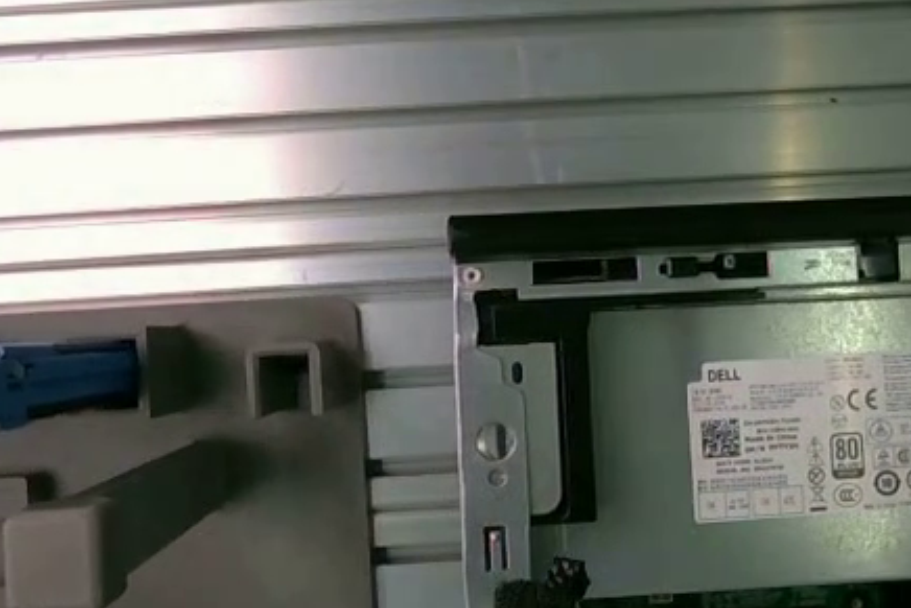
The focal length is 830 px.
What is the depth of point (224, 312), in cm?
37.0
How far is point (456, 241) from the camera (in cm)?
20.5
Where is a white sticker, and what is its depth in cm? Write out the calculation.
Pixel: (855, 431)
Edges: (827, 357), (837, 513)
Size in the image = √((837 - 827)² + (513 - 357)²) = 156 px
True size ≈ 4.2 cm
Distance = focal length · true size / size in the image = 830 · 4.2 / 156 = 22.3 cm
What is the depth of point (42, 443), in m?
0.362
